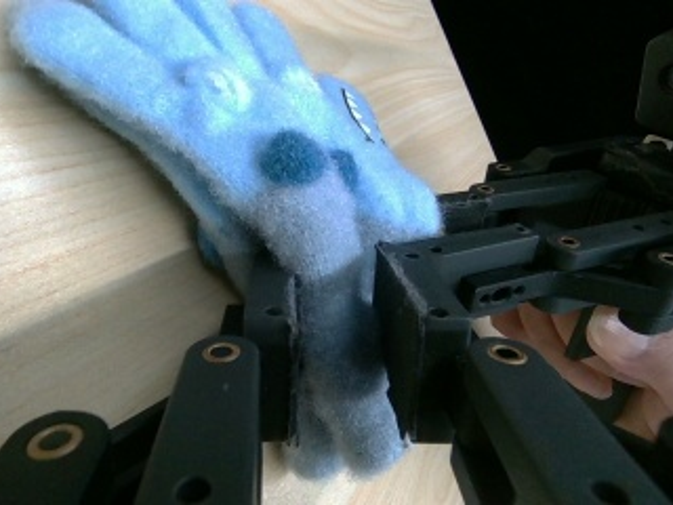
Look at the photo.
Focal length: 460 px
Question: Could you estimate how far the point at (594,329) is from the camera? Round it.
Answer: I'd estimate 14 cm.

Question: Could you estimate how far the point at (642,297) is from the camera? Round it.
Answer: I'd estimate 12 cm.

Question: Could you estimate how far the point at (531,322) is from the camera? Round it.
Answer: I'd estimate 18 cm.

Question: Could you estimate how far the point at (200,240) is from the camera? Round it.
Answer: I'd estimate 10 cm.

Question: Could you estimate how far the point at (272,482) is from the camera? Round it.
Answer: I'd estimate 9 cm.

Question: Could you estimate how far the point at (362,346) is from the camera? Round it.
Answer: I'd estimate 9 cm.

